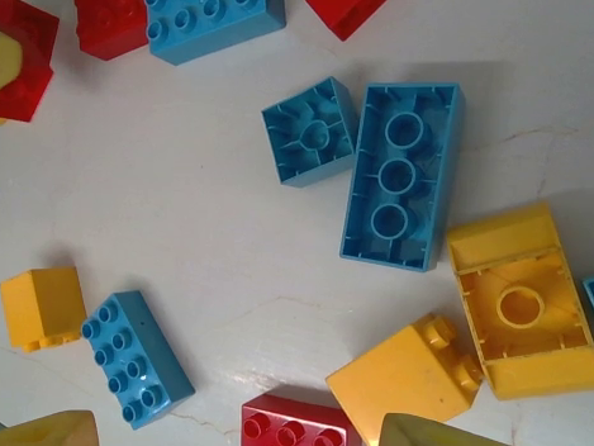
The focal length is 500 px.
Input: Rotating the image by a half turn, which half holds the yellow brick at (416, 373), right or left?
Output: Left.
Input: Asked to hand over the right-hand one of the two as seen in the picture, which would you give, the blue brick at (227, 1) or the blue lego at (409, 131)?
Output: The blue lego.
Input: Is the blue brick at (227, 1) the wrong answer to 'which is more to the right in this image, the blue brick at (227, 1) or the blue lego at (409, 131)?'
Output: Yes.
